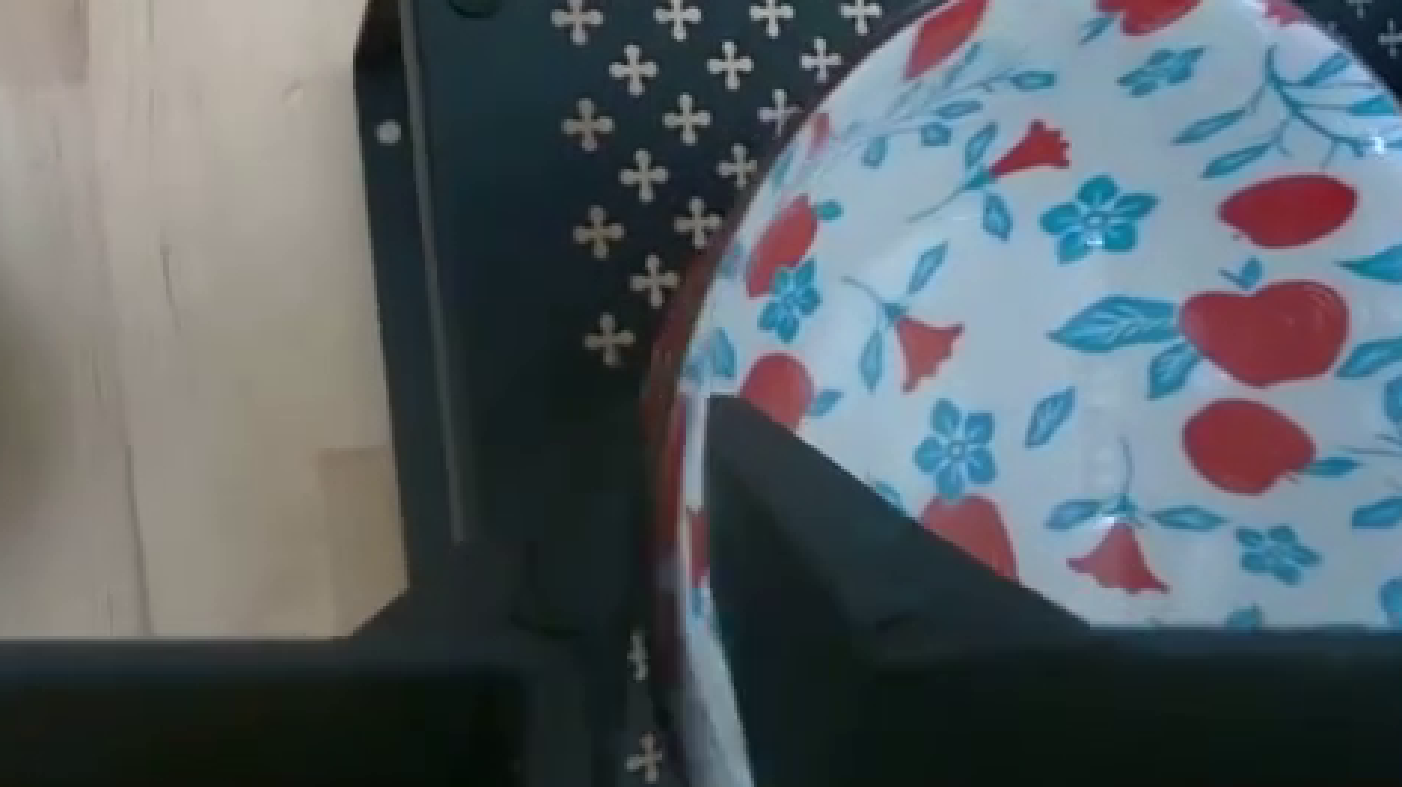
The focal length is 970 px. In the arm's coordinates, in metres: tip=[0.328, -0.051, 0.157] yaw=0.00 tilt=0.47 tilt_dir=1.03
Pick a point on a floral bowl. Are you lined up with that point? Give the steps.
Floral bowl: at (1103, 298)
Where the gripper would land: (467, 363)
Gap right in the image ≈ 0.071 m
Gap up in the image ≈ 0.017 m
Image right, in the arm's axes = (cos(yaw), sin(yaw)) = (cos(0.00), sin(0.00)) = (1.000, 0.000)
Image up, in the arm's axes = (-sin(yaw), cos(yaw)) = (0.000, 1.000)
Move = gap right * image right + gap up * image up = 0.071 * (1.000, 0.000) + 0.017 * (0.000, 1.000) = (0.071, 0.017) m
New position = tip + move = (0.328, -0.051) + (0.071, 0.017) = (0.399, -0.034) m
Distance to move = sqrt(0.071^2 + 0.017^2) = 0.073 m
Lined up (within 0.02 m)? 0.073 >= 0.02, so no
